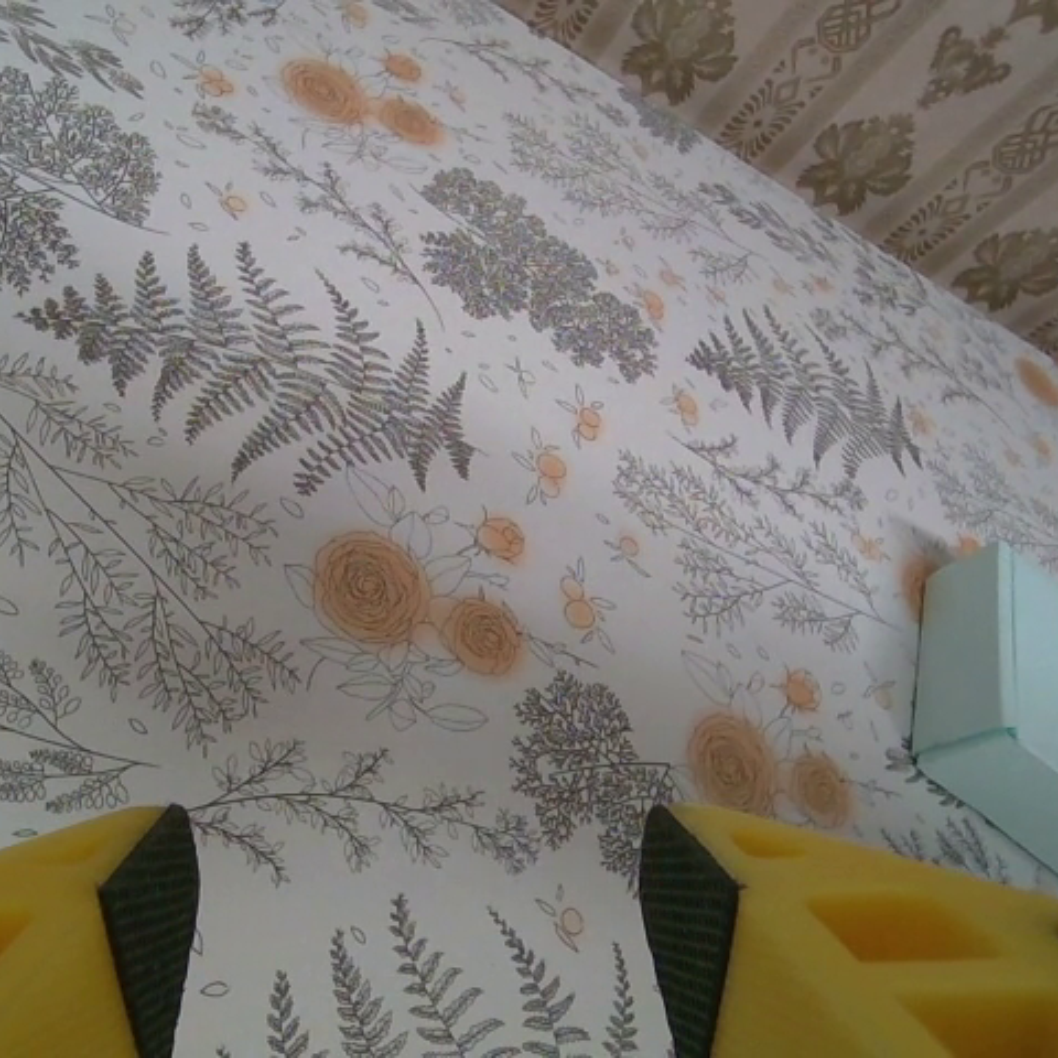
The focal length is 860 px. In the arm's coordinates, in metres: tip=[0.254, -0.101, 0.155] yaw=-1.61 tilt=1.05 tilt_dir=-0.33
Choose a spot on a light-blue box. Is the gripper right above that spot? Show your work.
Light-blue box: pixel (1008, 699)
Where the gripper would land: (153, 945)
Gap right in the image ≈ 0.298 m
Gap up in the image ≈ 0.088 m
Image right, in the arm's axes = (cos(yaw), sin(yaw)) = (cos(-1.61), sin(-1.61)) = (-0.039, -0.999)
Image up, in the arm's axes = (-sin(yaw), cos(yaw)) = (0.999, -0.039)
Move = gap right · image right + gap up · image up = 0.298 · (-0.039, -0.999) + 0.088 · (0.999, -0.039) = (0.076, -0.301) m
Goal = tip + move = (0.254, -0.101) + (0.076, -0.301) = (0.330, -0.402) m
Length of the move = √(0.076² + (-0.301)²) = 0.310 m
Lined up (within 0.02 m)? 0.310 ≥ 0.02, so no
